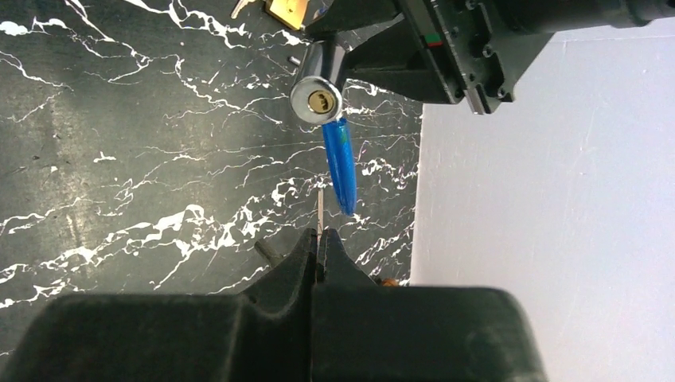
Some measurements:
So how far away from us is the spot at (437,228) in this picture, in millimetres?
743
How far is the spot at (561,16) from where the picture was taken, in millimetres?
118
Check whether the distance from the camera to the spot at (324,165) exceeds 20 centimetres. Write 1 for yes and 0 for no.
1
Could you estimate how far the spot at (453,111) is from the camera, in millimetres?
672
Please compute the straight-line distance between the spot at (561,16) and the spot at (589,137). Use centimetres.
54.2
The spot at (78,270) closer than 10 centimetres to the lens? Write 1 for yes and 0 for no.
0
